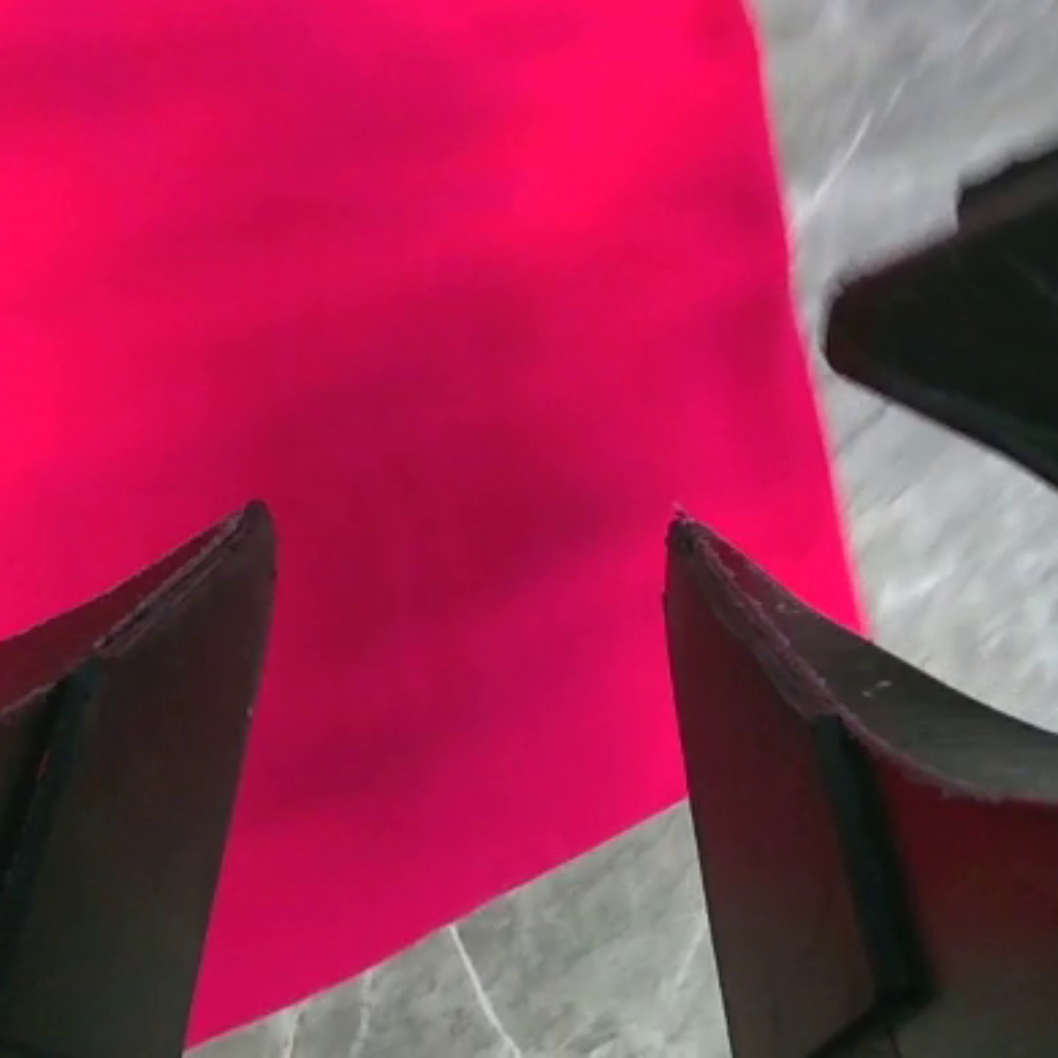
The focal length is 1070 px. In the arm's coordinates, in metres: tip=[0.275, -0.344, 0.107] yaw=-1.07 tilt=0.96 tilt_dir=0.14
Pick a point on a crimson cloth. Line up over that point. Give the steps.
Crimson cloth: pixel (329, 183)
Spot straight below the gripper: (329, 500)
Error right in the image ≈ -0.002 m
Error up in the image ≈ 0.060 m
Image right, in the arm's axes = (cos(yaw), sin(yaw)) = (cos(-1.07), sin(-1.07)) = (0.480, -0.877)
Image up, in the arm's axes = (-sin(yaw), cos(yaw)) = (0.877, 0.480)
Move = error right × image right + error up × image up = -0.002 × (0.480, -0.877) + 0.060 × (0.877, 0.480) = (0.052, 0.031) m
Goal = tip + move = (0.275, -0.344) + (0.052, 0.031) = (0.327, -0.313) m
Length of the move = √(0.052² + 0.031²) = 0.061 m
Already lined up (within 0.02 m)? 0.061 ≥ 0.02, so no
